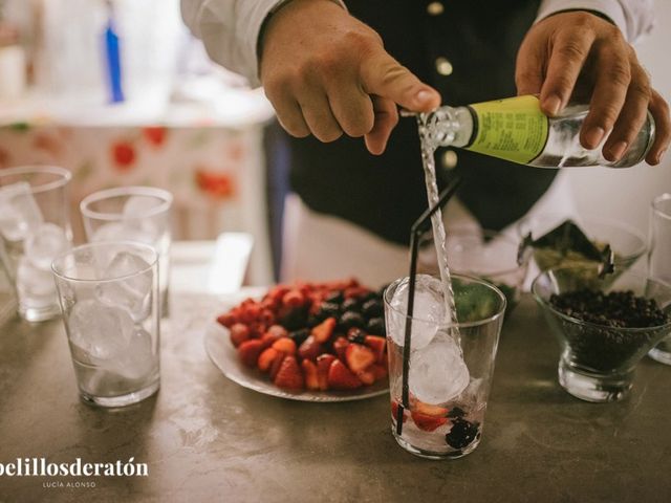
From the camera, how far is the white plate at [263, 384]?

Approximately 903 mm.

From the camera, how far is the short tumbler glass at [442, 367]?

Approximately 798 mm.

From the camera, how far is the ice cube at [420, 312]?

Approximately 817 mm.

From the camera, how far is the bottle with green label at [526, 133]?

Approximately 814 mm.

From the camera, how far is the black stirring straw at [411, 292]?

Approximately 786 mm.

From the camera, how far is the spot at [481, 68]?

Approximately 1179 mm.

